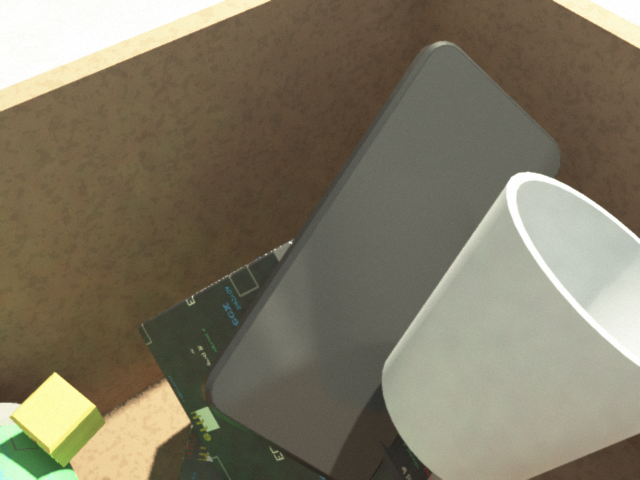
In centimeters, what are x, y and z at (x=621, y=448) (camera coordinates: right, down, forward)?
(16.9, 11.7, 38.8)

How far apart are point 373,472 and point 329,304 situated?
0.065 m

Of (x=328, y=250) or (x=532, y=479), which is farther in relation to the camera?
(x=532, y=479)

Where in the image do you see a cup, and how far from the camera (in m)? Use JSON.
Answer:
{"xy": [524, 341], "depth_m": 0.174}

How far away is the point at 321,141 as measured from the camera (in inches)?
14.60

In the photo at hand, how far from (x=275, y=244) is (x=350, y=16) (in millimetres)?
140

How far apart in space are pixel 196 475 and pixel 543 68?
239 millimetres

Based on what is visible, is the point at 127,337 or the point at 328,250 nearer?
the point at 328,250

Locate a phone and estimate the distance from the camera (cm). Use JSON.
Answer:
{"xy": [372, 265], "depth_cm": 24.3}

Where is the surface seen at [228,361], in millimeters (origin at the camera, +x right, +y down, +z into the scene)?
(-30, 40, 226)

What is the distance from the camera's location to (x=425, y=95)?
0.245 metres

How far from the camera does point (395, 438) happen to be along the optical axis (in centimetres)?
25.3

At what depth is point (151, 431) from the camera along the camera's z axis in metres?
0.398

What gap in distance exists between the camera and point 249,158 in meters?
0.344

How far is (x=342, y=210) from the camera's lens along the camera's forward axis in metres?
0.237

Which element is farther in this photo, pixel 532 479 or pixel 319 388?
pixel 532 479

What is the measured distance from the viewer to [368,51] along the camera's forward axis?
1.143ft

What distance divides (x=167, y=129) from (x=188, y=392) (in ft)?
0.376

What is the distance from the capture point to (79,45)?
64.7 cm
